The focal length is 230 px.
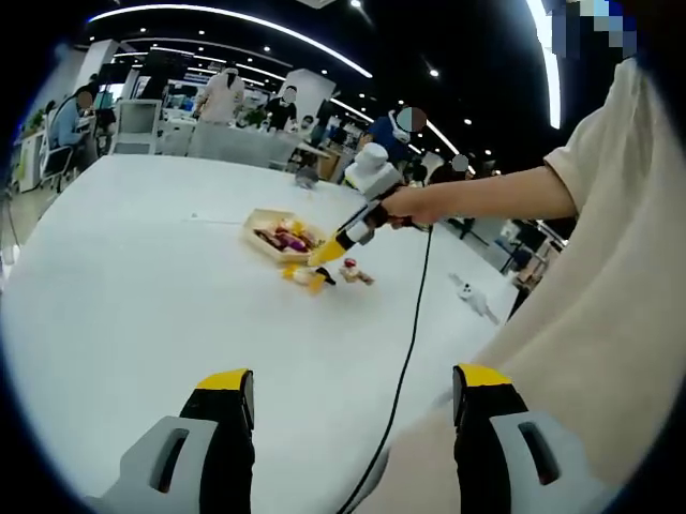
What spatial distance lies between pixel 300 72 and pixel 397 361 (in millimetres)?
6241

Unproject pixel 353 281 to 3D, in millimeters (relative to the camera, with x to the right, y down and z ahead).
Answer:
(9, 39, 506)

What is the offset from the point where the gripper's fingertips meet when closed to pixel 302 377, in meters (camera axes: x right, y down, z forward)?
(-0.057, 0.094, 0.135)

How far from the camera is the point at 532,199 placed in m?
0.231

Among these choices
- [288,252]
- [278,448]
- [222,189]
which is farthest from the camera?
[222,189]

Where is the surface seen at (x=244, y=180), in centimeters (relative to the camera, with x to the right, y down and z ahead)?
(-40.0, -32.0, 76.5)

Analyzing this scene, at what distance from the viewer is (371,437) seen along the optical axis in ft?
0.716

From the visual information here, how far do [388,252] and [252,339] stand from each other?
1.872 feet

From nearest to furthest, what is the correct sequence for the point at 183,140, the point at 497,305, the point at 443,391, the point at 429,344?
the point at 443,391
the point at 429,344
the point at 497,305
the point at 183,140

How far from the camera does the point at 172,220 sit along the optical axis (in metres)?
0.380

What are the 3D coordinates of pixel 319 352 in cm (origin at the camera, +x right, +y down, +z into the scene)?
(-4.2, 12.7, 30.5)

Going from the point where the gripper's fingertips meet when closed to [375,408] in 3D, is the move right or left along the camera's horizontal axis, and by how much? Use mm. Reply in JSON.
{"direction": "right", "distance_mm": 38}

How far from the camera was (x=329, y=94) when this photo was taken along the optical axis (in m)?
4.470

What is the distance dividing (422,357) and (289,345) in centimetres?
24.8

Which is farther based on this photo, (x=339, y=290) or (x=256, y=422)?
(x=339, y=290)

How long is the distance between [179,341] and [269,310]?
150 mm

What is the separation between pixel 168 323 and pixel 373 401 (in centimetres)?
29.2

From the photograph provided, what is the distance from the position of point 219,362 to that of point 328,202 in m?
0.811

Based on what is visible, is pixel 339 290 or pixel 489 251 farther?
pixel 489 251

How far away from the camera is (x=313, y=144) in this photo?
12.275ft

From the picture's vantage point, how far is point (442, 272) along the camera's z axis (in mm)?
832

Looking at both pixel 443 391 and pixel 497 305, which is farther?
pixel 497 305

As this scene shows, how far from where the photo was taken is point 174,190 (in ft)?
1.577

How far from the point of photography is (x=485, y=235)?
4.707m

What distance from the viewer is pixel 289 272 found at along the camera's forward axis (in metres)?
0.419

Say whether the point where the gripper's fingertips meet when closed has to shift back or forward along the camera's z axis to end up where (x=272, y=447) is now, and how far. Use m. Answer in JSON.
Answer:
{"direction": "forward", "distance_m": 0.042}

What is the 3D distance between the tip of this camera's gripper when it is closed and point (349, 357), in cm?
21.6
